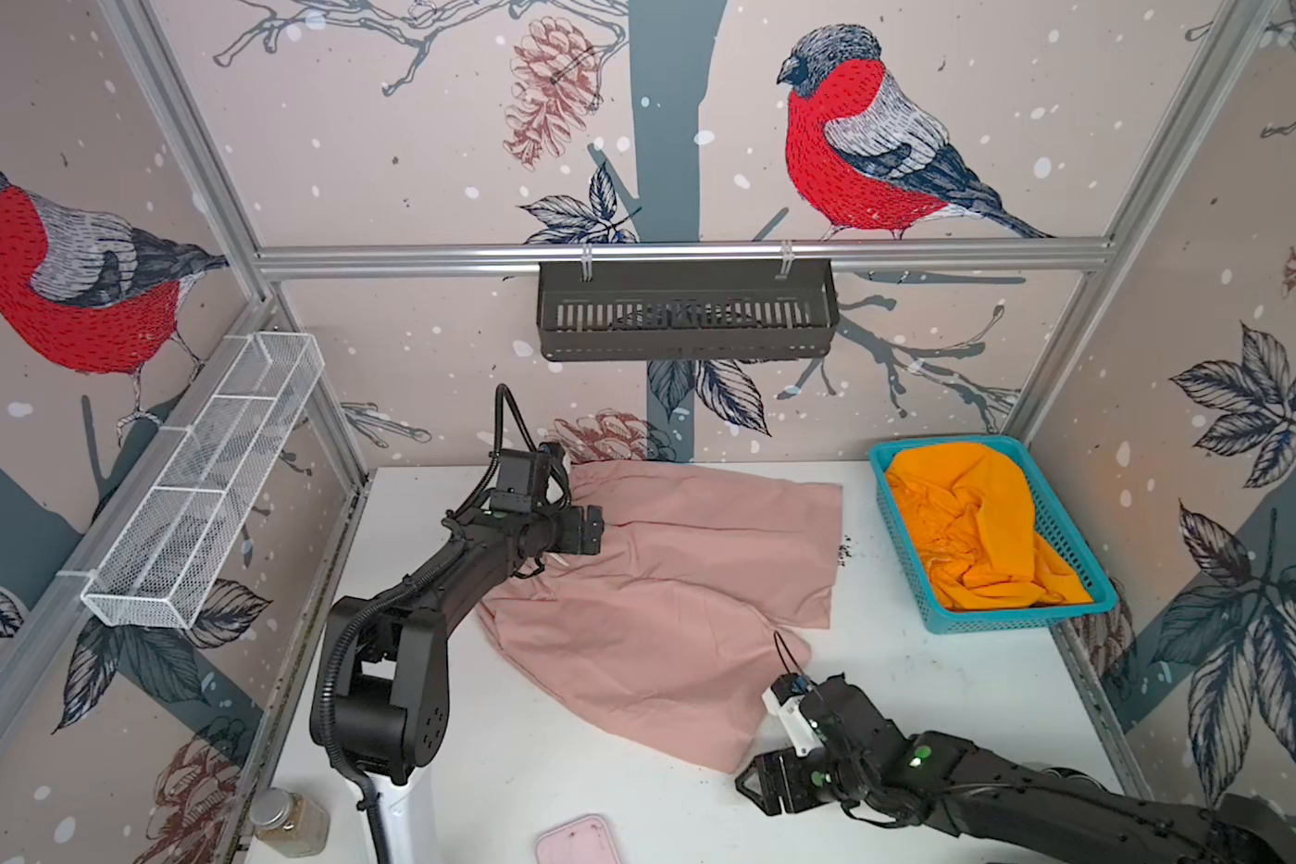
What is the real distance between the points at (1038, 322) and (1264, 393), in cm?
38.1
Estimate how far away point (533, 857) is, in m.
0.798
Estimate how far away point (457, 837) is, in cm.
83.1
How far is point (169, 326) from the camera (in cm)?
81.3
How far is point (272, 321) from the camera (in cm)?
96.5
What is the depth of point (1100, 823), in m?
0.492
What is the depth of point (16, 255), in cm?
61.7
